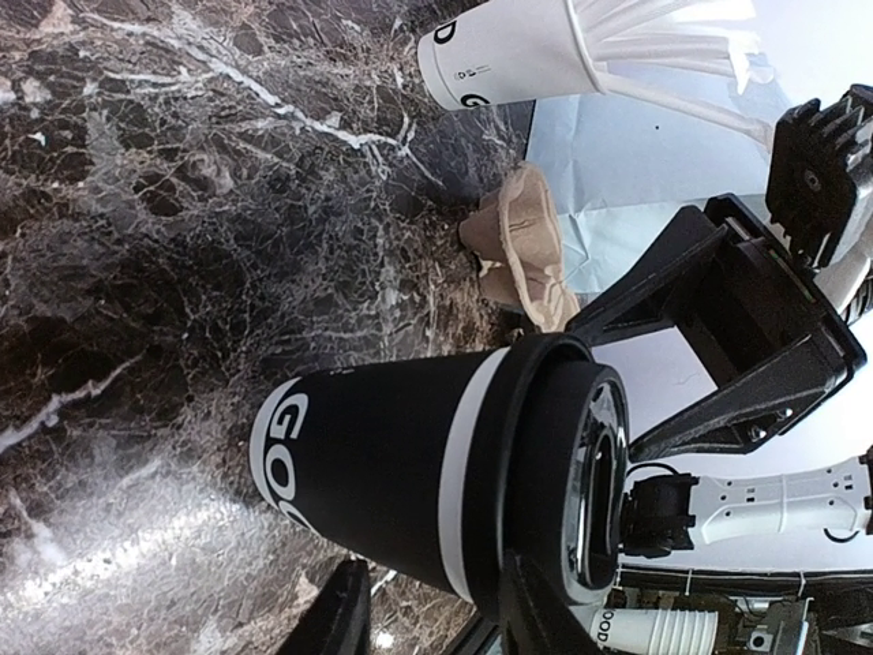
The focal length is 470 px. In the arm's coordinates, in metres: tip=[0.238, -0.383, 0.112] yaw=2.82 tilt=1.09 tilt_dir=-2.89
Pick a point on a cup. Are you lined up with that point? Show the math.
Cup: pixel (409, 478)
Going straight down, the gripper lands at: (197, 498)
Gap right in the image ≈ 0.013 m
Gap up in the image ≈ 0.019 m
Image right, in the arm's axes = (cos(yaw), sin(yaw)) = (cos(2.82), sin(2.82)) = (-0.949, 0.316)
Image up, in the arm's axes = (-sin(yaw), cos(yaw)) = (-0.316, -0.949)
Move = gap right × image right + gap up × image up = 0.013 × (-0.949, 0.316) + 0.019 × (-0.316, -0.949) = (-0.018, -0.014) m
Target = tip + move = (0.238, -0.383) + (-0.018, -0.014) = (0.220, -0.397) m
Distance to move = √((-0.018)² + (-0.014)²) = 0.023 m
Lined up (within 0.02 m)? 0.023 ≥ 0.02, so no
